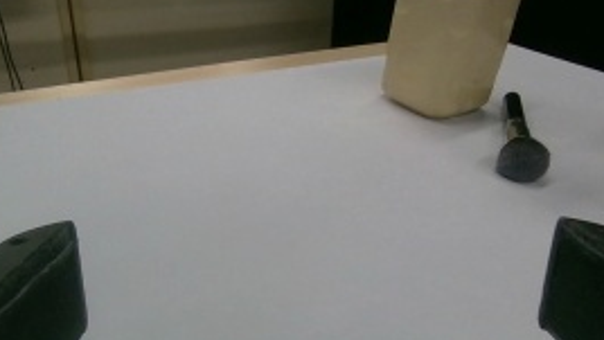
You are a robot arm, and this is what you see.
Prompt: between point 530,323 and point 438,46 which is further from camera
Response: That's point 438,46.

Prompt: between point 59,323 and point 219,280 which is further from camera
Response: That's point 219,280.

Prompt: between point 194,10 and point 152,113 which is further from camera
Response: That's point 194,10.

Prompt: What distance separates point 309,102 from the camera? [centimetres]
Response: Around 45.2 centimeters.

Prompt: Can you estimate how far point 309,102 is from point 530,323? [centimetres]
Response: My estimate is 27.5 centimeters.

